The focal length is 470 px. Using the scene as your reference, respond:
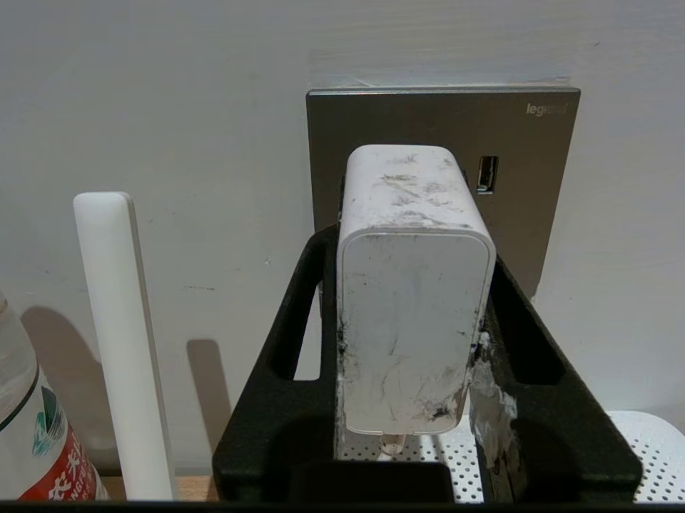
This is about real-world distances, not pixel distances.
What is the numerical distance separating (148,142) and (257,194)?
0.042m

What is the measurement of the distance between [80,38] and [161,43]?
2.6 cm

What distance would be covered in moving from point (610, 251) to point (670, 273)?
0.099ft

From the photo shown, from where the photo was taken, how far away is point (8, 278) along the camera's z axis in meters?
0.190

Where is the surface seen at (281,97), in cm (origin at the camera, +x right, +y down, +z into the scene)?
(-2.0, -5.3, 15.8)

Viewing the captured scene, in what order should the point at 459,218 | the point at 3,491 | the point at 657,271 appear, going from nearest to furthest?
the point at 459,218
the point at 3,491
the point at 657,271

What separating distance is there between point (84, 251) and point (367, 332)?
0.083 metres

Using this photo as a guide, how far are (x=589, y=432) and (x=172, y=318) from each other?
173 millimetres

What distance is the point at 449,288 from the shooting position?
72mm

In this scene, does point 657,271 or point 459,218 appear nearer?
point 459,218

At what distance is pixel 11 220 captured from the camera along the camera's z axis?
180 millimetres

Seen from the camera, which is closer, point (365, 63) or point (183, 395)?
point (365, 63)

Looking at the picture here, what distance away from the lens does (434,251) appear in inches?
2.67

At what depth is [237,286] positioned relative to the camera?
19.1cm

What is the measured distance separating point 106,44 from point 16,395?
0.365 feet

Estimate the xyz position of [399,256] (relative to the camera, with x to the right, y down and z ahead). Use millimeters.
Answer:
(8, 0, 68)

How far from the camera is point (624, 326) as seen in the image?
7.88 inches

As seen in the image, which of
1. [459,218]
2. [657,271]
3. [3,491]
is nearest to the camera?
[459,218]

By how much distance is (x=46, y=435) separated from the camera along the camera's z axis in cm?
14.1

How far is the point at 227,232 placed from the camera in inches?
7.09

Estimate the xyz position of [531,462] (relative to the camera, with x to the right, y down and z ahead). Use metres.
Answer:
(0.025, 0.028, 0.061)

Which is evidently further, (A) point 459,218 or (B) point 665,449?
(B) point 665,449

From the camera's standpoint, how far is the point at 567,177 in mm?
170
